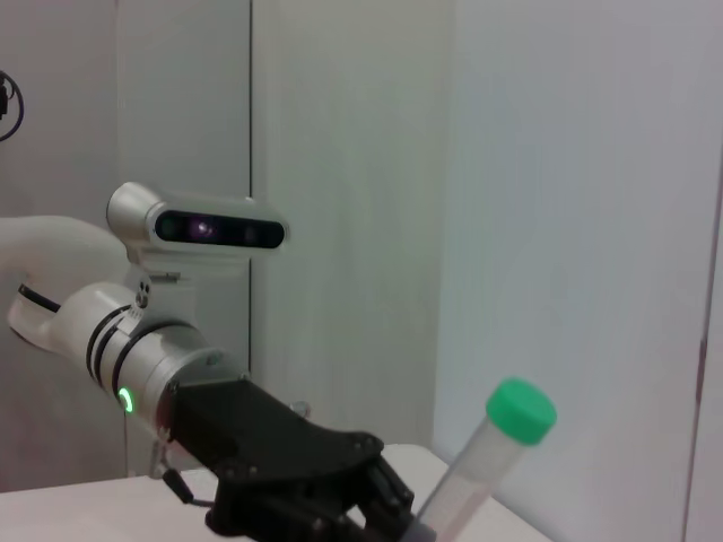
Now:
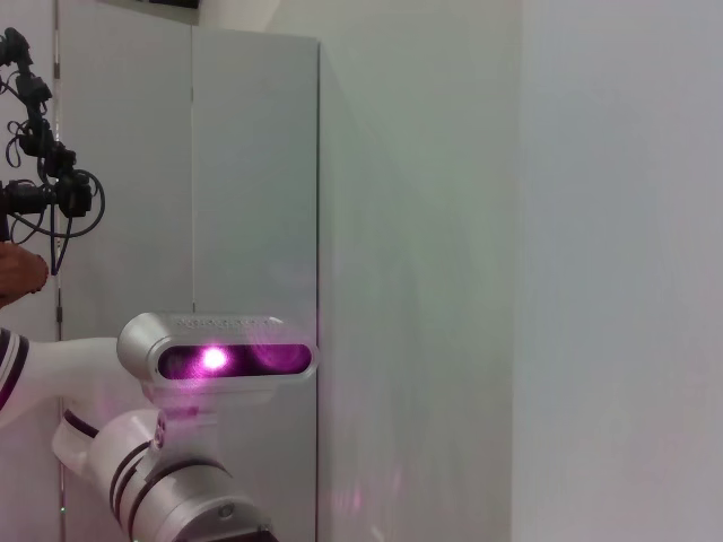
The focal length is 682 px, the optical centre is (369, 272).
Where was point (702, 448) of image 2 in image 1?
[608, 344]
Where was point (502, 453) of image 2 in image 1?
[429, 364]
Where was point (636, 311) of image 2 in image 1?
[558, 224]
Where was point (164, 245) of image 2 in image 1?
[90, 163]
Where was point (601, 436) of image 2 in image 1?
[521, 338]
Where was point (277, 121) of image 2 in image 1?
[208, 36]
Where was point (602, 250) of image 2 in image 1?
[530, 168]
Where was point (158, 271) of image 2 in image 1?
[84, 190]
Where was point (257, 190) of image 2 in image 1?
[187, 108]
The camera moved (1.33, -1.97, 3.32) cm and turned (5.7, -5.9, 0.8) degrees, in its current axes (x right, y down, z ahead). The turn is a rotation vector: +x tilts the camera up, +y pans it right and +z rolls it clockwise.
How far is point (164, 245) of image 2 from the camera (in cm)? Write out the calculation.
Same point in image 1: (90, 163)
Lens distortion: small
With the camera's turn undone = (90, 163) rotated by (-5.7, 5.9, -0.8) degrees = (170, 238)
Parallax in y = 238 - 245 = -7 px, too small to triangulate
Estimated depth: about 196.8 cm
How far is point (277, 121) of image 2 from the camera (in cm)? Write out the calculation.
Same point in image 1: (208, 36)
Lens distortion: small
With the camera's turn undone = (208, 36) rotated by (-5.7, 5.9, -0.8) degrees = (281, 115)
Parallax in y = 115 - 121 = -6 px, too small to triangulate
Estimated depth: about 203.8 cm
